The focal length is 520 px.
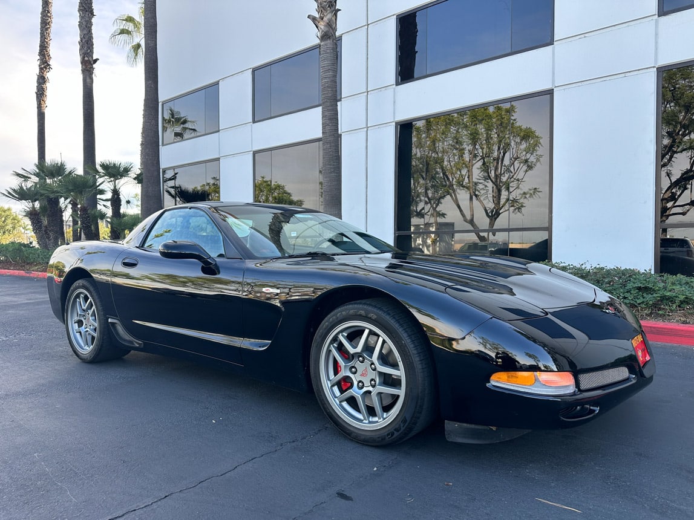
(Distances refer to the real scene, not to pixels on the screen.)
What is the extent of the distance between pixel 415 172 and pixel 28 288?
8.99m

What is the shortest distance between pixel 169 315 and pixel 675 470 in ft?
10.1

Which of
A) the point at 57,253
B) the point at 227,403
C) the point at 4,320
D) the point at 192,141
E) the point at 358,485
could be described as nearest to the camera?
the point at 358,485

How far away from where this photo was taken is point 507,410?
2.26 meters

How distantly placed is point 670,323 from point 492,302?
405cm

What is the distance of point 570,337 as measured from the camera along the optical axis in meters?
2.37

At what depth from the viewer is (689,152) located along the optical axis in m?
8.41

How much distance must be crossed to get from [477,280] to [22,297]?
942 centimetres

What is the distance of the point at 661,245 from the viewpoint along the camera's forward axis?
8555 mm

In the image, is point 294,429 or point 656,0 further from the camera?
point 656,0

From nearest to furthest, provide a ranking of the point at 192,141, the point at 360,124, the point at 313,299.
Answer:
1. the point at 313,299
2. the point at 360,124
3. the point at 192,141

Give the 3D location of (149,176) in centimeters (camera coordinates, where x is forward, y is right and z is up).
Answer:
(1363, -520, 221)

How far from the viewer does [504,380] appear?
2266 mm

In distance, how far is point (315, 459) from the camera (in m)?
2.56

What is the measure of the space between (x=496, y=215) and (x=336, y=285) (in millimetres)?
8502

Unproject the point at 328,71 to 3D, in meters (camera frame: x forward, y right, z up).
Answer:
(9.17, -0.33, 3.35)

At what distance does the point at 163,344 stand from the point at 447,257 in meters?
2.12

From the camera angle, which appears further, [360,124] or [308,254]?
[360,124]

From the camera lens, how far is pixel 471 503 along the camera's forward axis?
6.96 ft

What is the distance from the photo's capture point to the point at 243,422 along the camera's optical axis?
3068 millimetres

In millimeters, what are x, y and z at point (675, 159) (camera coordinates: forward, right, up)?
(8492, 5399, 1656)

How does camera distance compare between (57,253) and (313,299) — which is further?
(57,253)

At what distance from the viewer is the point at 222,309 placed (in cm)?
324
